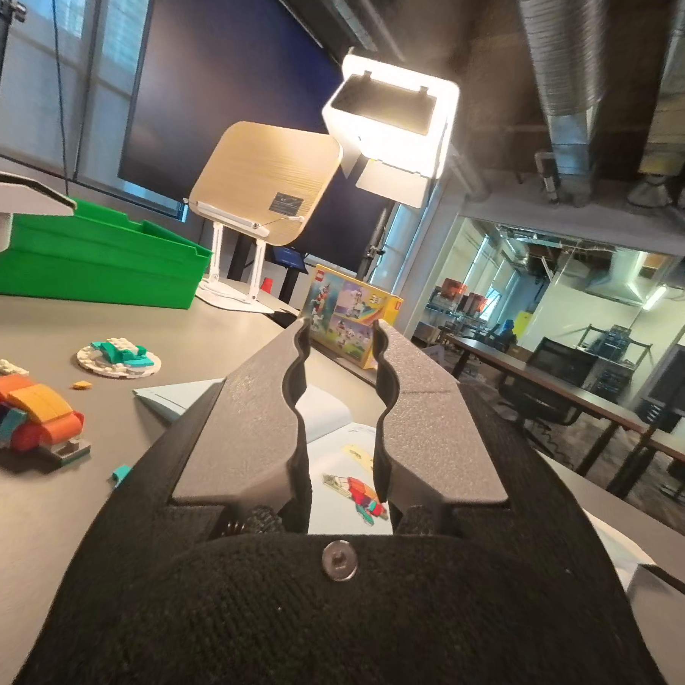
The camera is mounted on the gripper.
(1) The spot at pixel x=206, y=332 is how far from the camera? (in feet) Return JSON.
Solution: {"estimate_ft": 1.4}
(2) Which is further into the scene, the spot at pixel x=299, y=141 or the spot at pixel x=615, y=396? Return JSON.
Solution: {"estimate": "spot at pixel x=615, y=396"}
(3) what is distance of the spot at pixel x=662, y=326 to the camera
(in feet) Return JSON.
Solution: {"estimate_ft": 15.0}
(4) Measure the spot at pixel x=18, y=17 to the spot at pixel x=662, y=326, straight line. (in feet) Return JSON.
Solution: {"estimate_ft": 22.1}
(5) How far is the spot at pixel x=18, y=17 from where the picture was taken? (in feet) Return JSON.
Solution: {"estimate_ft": 2.1}
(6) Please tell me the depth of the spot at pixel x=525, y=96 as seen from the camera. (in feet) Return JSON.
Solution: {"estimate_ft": 10.5}
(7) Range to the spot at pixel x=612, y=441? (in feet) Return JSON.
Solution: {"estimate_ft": 14.3}
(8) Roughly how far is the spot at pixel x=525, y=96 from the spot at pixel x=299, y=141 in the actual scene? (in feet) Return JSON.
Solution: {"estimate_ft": 12.7}
